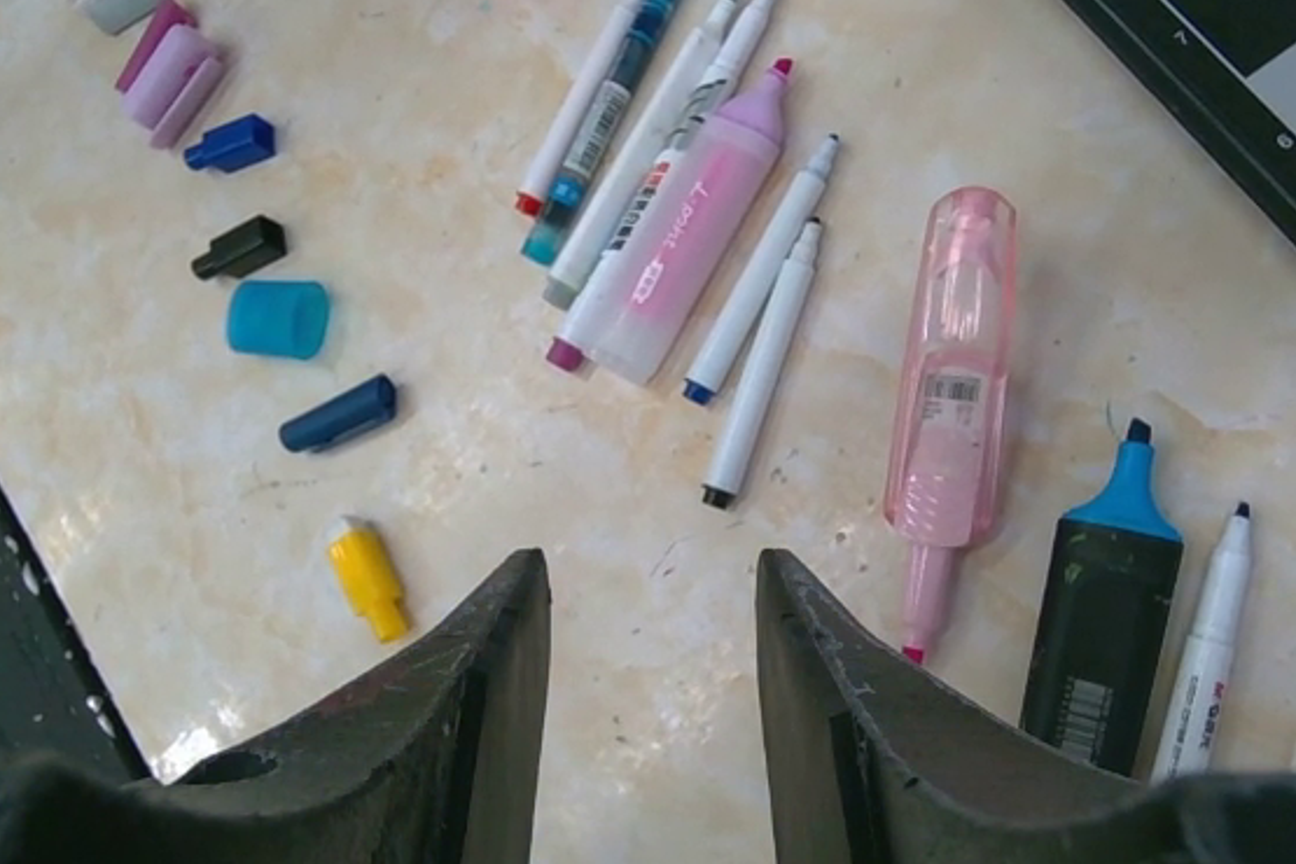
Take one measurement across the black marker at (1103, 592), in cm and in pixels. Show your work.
Physical span ≈ 2.7 cm
Endpoints: (1047, 580), (1170, 606)
Span in the image = √((1170 − 1047)² + (606 − 580)²) = 126 px
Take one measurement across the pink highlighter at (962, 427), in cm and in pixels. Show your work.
Physical span ≈ 2.6 cm
Endpoints: (895, 419), (1004, 432)
Span in the image = √((1004 − 895)² + (432 − 419)²) = 110 px
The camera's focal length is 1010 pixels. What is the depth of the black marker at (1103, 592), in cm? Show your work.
Depth = focal length × physical span ÷ span in the image = 1010 × 2.7 ÷ 126 = 21.6 cm
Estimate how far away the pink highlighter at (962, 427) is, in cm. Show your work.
Depth = focal length × physical span ÷ span in the image = 1010 × 2.6 ÷ 110 = 23.9 cm
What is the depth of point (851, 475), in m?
0.27
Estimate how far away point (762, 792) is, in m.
0.26
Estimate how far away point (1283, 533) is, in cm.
23.2
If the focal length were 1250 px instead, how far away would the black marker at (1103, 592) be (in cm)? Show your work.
Depth = focal length × physical span ÷ span in the image = 1250 × 2.7 ÷ 126 = 26.8 cm
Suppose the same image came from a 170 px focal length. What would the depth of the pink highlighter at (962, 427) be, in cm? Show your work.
Depth = focal length × physical span ÷ span in the image = 170 × 2.6 ÷ 110 = 4.0 cm
